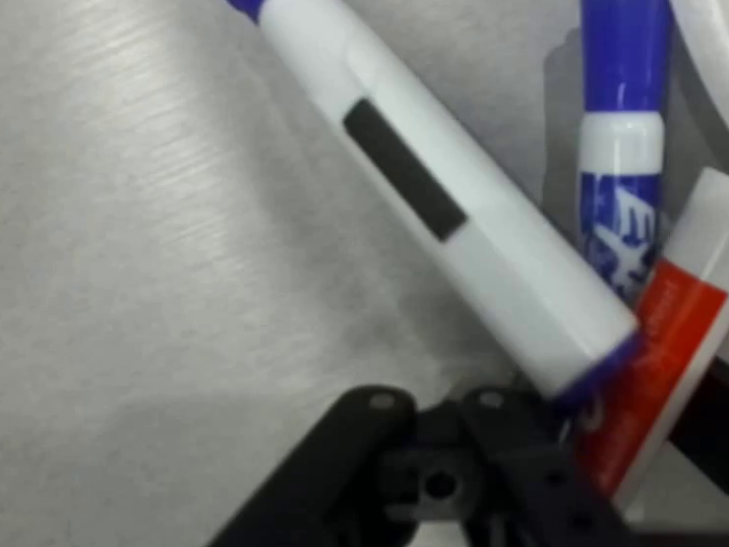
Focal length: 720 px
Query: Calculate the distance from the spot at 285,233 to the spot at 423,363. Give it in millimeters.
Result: 47 millimeters
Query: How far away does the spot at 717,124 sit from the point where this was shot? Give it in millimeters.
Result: 161 millimeters
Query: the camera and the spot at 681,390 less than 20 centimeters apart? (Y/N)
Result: Y
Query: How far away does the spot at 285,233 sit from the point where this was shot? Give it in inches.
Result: 7.0 inches
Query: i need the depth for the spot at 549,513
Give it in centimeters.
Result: 8.8 centimeters
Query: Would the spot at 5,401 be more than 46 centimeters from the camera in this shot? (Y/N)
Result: N
